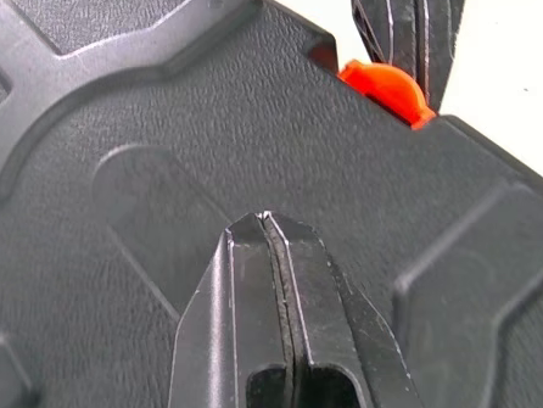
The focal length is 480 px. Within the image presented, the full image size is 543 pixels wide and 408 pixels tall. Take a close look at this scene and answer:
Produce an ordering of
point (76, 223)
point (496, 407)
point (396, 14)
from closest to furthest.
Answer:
1. point (496, 407)
2. point (76, 223)
3. point (396, 14)

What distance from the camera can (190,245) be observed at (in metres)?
0.107

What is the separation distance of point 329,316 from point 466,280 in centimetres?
4.8

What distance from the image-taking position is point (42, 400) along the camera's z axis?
0.315ft

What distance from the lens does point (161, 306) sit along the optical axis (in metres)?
0.100

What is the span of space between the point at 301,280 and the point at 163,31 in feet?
0.320

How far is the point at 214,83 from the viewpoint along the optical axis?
132 mm

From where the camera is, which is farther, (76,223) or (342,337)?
(76,223)

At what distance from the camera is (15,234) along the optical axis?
115 mm

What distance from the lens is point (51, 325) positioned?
10.2 cm

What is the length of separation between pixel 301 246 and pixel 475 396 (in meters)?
0.046

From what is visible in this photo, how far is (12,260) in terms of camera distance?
11.2cm

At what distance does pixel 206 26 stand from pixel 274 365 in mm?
103

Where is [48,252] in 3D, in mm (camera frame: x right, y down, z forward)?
(-53, 12, 111)

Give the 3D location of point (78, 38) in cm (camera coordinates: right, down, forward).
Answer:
(-6.1, -5.3, 14.8)

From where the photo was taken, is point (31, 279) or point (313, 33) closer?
point (31, 279)

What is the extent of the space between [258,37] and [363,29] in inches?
1.23

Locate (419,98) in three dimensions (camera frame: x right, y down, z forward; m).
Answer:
(0.038, -0.027, 0.127)

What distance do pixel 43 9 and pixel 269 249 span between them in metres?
0.129

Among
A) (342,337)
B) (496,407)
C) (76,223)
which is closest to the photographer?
(342,337)

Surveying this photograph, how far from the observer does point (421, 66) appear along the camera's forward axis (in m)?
0.136

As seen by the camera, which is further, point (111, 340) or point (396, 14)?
point (396, 14)

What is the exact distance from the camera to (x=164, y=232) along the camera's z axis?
0.109 m
